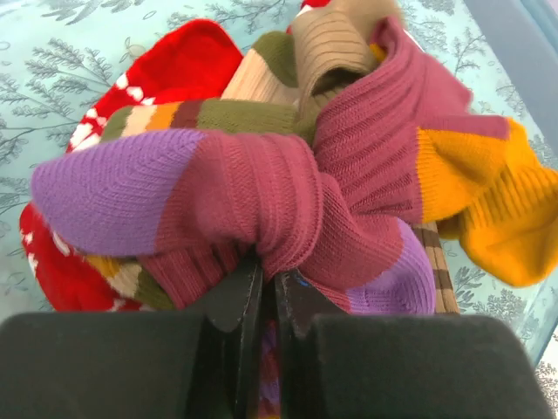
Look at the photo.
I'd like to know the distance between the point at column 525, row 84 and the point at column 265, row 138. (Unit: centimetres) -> 38.2 cm
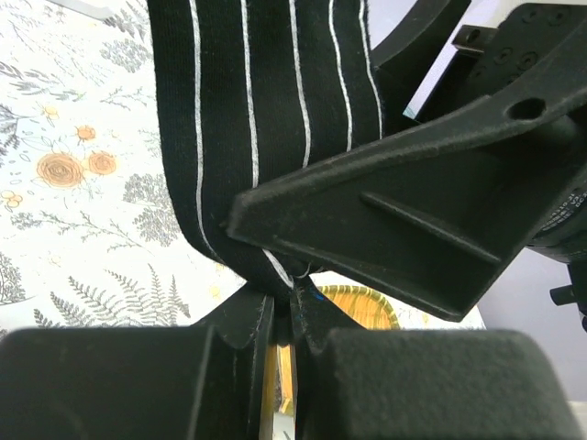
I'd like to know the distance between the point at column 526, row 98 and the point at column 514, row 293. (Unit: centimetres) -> 76.3 cm
